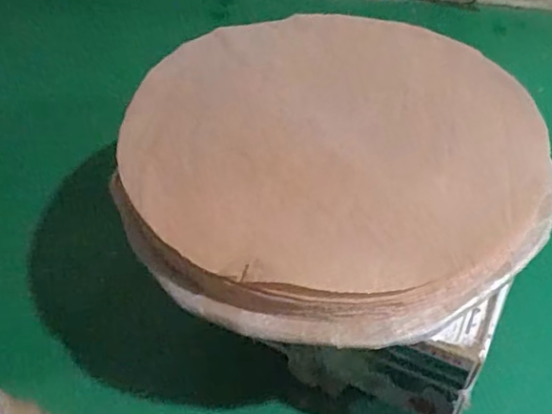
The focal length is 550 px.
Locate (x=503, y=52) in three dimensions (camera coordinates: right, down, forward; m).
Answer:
(0.588, -0.398, 1.346)

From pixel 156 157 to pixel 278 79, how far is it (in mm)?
207

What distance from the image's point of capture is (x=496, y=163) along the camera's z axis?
0.647 metres

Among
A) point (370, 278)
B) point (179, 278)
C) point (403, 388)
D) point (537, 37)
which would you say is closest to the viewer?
point (370, 278)

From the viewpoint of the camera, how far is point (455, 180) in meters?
0.630

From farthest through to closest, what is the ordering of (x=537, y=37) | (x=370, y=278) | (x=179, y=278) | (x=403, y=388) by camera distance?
(x=537, y=37)
(x=403, y=388)
(x=179, y=278)
(x=370, y=278)

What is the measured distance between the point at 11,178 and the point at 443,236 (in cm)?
118.1

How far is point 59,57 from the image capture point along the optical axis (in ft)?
4.879

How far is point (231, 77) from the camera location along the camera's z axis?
0.791 metres

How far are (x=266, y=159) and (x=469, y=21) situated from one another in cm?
102.6

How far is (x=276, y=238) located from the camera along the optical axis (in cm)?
59.4

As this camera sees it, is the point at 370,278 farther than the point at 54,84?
No

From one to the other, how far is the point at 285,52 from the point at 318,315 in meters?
0.427

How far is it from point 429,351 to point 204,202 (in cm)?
29.9

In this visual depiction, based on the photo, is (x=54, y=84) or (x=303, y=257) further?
(x=54, y=84)

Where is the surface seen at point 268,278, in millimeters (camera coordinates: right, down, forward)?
(-7, 70, 557)

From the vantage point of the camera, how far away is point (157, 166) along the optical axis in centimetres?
68.2

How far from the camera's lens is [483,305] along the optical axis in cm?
59.6

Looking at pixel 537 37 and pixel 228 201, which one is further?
pixel 537 37

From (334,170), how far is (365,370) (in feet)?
0.851

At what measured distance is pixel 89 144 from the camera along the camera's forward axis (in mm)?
1452

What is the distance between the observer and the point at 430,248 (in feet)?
1.889

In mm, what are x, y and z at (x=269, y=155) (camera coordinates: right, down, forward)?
(-7, -63, 671)
